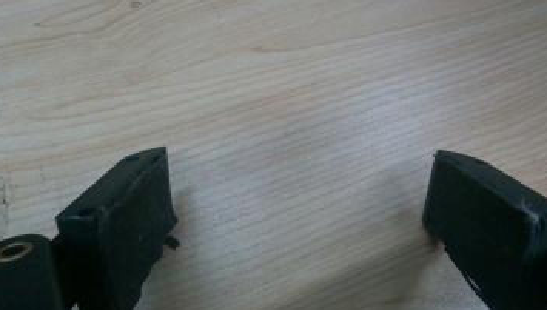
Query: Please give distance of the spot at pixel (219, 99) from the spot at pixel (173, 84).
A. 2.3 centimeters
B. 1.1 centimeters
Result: A
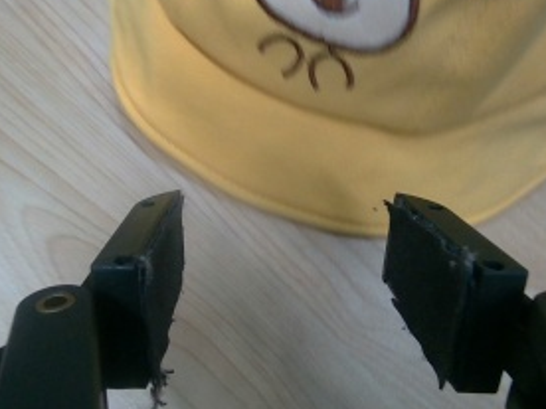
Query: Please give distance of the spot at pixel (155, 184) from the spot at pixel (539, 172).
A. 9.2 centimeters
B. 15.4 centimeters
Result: B
